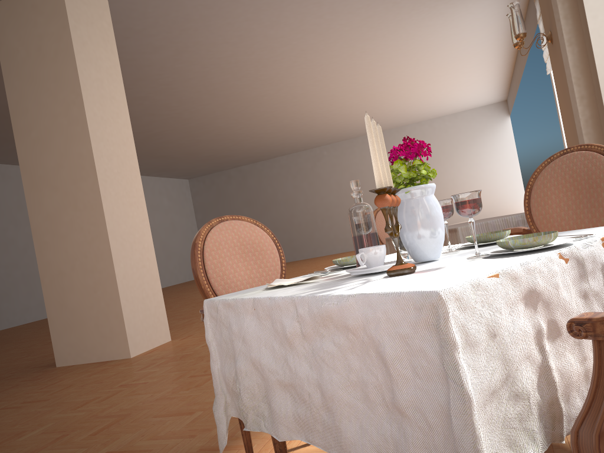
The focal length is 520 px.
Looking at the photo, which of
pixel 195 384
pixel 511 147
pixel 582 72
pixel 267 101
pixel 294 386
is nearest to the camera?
pixel 294 386

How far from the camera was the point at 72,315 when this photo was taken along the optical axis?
5.02 meters

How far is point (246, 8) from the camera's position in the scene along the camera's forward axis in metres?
7.11

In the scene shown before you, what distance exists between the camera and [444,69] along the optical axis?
12069 mm

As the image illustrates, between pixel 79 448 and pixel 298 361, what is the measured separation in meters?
1.95

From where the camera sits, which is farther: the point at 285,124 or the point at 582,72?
the point at 285,124

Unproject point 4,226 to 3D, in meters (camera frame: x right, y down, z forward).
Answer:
(-7.25, -0.15, 12.75)

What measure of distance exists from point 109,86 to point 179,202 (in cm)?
1530

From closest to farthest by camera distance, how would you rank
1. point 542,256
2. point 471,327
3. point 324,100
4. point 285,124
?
point 471,327 → point 542,256 → point 324,100 → point 285,124

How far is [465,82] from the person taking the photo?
13.7 meters

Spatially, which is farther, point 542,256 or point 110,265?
point 110,265

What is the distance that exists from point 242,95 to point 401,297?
10777 mm

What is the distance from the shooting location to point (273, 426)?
1146 mm

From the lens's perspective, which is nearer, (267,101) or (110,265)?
(110,265)

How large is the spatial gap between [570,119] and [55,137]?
4.47 m

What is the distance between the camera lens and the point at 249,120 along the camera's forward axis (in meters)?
13.4

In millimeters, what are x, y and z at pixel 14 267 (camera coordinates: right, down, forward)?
(-7042, 848, 12808)

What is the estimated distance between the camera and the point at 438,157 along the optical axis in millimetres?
17951

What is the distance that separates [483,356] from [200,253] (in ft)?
4.23

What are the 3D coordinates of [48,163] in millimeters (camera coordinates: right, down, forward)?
(-2434, -663, 5014)

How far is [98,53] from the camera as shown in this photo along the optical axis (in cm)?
517

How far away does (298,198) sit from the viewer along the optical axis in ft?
64.7

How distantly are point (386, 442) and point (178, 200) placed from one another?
65.8 feet
